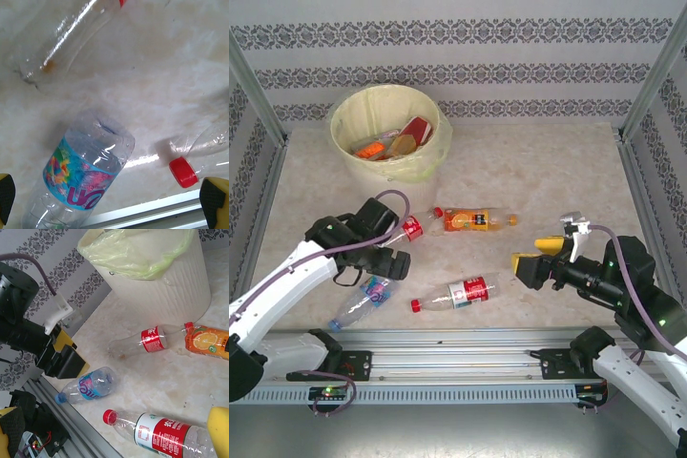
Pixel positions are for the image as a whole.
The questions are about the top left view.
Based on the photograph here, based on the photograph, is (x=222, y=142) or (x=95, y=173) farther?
(x=222, y=142)

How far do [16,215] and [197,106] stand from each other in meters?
0.278

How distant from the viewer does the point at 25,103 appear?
8.85 inches

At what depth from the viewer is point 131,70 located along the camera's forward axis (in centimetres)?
22.6

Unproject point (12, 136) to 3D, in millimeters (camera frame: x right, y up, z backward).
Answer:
(-128, -27, -229)

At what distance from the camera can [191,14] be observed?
8.69 inches

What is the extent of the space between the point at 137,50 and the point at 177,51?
48mm

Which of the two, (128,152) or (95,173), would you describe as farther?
(128,152)

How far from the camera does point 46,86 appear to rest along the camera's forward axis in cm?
22.3

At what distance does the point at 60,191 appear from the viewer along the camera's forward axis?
169 mm

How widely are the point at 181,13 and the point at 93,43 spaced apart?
0.350ft

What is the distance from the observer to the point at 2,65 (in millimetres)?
217

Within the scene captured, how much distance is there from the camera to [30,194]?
0.241 meters

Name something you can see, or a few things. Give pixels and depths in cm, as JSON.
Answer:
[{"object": "blue-label bottle", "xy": [82, 177], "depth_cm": 16.5}]

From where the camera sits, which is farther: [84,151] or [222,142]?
[222,142]

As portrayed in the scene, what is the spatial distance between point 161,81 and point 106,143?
0.353ft

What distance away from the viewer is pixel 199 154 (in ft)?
0.727

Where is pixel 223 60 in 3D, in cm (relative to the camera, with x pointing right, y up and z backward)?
(13.1, 6.5, -23.0)
